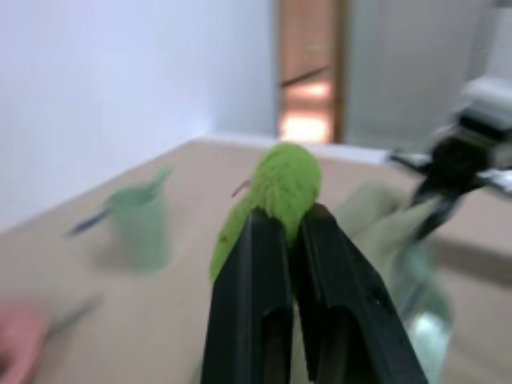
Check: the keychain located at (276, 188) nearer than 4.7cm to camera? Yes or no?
no
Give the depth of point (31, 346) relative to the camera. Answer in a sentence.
Measured from the camera, point (31, 346) is 28.6cm away.
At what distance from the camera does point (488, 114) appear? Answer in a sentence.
The camera's distance to point (488, 114) comes out to 25.0cm.
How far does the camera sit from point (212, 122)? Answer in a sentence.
The depth of point (212, 122) is 96.9cm.
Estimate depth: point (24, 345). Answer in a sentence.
The range from the camera to point (24, 345) is 28.8cm.
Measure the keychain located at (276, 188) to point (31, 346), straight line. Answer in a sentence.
As the crow flies, the keychain located at (276, 188) to point (31, 346) is 32.7cm.
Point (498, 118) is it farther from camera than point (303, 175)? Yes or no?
yes
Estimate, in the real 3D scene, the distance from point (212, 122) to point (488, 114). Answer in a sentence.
The straight-line distance between point (212, 122) and point (488, 114) is 80.2cm.
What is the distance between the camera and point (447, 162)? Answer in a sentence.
Along the camera's viewing axis, point (447, 162) is 27.5cm out.
